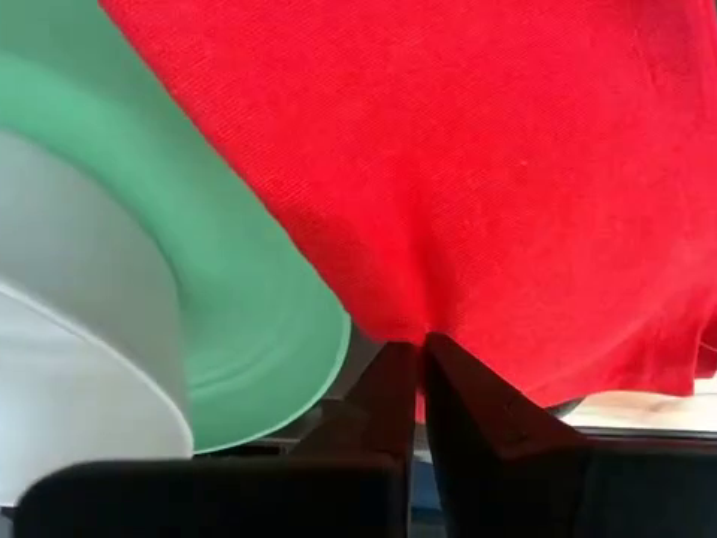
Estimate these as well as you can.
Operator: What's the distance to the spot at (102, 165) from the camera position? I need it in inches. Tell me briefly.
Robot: Maybe 6.0 inches.
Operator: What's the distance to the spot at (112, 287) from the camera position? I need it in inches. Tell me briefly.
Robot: Maybe 5.0 inches.
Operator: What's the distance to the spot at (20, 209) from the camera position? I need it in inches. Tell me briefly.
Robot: Maybe 4.6 inches.
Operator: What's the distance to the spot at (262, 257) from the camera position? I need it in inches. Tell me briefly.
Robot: Maybe 7.2 inches.
